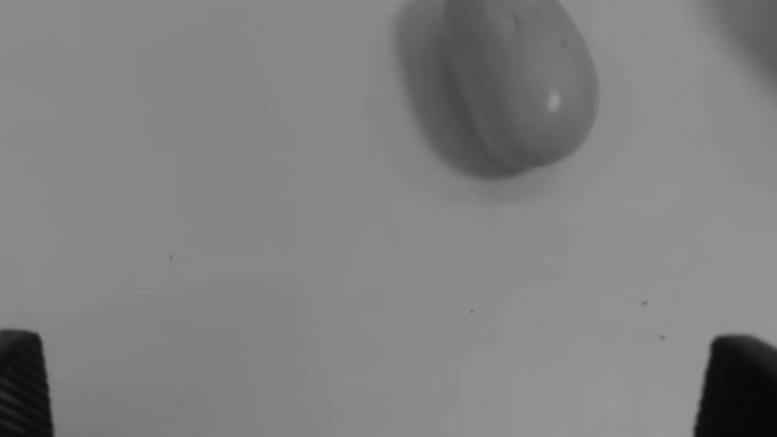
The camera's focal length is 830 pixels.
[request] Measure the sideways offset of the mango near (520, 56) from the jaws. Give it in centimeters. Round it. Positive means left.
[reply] -7
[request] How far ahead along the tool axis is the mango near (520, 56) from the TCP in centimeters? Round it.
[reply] 25
